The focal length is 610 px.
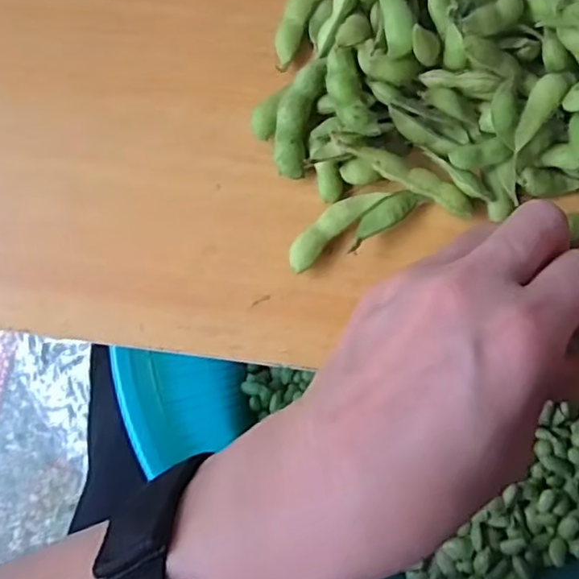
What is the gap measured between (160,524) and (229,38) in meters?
0.198

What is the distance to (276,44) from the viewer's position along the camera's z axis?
27.3 centimetres

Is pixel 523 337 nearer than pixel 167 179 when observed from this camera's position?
Yes

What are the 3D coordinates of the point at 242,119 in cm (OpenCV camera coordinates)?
(-2.0, -7.7, 27.4)

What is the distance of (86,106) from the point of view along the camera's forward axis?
0.290 metres

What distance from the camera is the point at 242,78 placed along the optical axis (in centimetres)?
27.6

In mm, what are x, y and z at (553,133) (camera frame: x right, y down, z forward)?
(111, -65, 235)

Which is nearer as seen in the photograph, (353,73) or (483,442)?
(483,442)

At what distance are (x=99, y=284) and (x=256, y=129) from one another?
9.0 centimetres

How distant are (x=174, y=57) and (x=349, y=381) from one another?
17.9 centimetres

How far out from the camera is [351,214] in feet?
0.835

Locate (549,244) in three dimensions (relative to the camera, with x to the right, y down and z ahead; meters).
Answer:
(0.089, -0.015, 0.197)

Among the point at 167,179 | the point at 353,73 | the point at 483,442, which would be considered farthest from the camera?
the point at 167,179

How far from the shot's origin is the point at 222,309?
0.266 m

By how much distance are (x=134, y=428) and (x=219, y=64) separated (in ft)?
0.706

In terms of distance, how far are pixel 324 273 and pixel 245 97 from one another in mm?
88

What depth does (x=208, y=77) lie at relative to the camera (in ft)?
0.918

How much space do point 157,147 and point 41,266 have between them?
0.066 metres

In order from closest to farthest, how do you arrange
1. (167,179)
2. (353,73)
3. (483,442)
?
(483,442) → (353,73) → (167,179)

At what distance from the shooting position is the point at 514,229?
0.197 meters

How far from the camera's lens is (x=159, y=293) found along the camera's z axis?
271mm

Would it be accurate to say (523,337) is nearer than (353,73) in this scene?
Yes

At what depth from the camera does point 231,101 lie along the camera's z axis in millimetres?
277
